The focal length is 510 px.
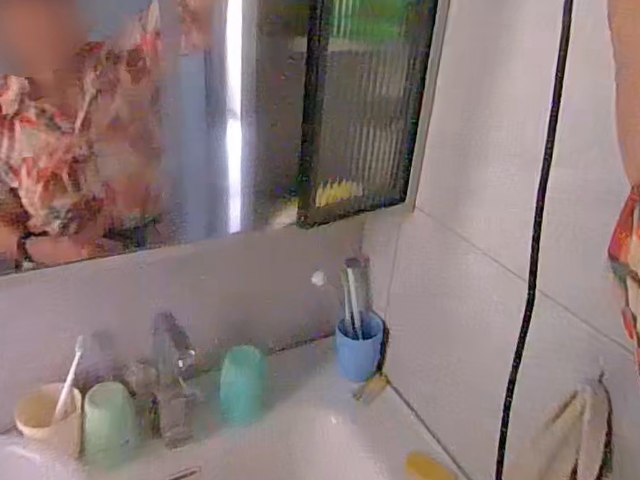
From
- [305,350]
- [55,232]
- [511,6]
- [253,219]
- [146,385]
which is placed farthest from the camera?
[55,232]

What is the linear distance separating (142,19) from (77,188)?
0.313m

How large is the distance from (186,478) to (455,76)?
0.629m

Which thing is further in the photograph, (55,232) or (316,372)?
(55,232)

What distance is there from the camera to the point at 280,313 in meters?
0.791

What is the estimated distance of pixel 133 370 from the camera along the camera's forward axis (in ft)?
2.303

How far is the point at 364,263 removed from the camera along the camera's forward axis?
826mm

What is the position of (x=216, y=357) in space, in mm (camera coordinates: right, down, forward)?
(-148, 167, 745)

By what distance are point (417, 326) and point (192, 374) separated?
0.325m

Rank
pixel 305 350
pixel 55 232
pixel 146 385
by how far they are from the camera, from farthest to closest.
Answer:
pixel 55 232 → pixel 305 350 → pixel 146 385

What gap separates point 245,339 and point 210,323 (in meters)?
0.059

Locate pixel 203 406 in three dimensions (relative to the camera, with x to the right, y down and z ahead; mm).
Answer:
(-163, 231, 734)

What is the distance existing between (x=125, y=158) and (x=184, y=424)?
464 mm

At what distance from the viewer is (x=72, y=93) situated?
85.5 cm

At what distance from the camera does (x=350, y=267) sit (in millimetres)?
822

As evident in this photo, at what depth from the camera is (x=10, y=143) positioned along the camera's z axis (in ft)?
2.752

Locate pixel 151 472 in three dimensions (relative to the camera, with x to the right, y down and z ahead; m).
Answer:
(-0.226, 0.309, 0.707)

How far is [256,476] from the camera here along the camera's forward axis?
753 millimetres

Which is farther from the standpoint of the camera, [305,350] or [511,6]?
[305,350]

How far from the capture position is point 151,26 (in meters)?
0.844

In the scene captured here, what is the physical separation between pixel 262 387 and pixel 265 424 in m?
0.051

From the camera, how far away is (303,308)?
80.4 centimetres

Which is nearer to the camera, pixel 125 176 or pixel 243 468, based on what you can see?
pixel 243 468
